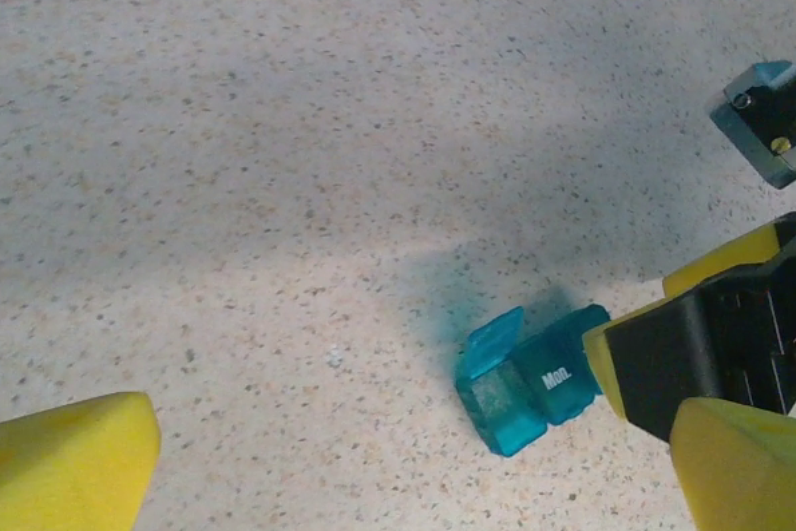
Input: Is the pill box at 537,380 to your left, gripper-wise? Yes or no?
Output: no
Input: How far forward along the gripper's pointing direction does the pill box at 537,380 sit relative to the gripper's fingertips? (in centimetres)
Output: 12.0 centimetres from the fingertips.
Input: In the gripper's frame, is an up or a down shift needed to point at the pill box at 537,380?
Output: Shift down.
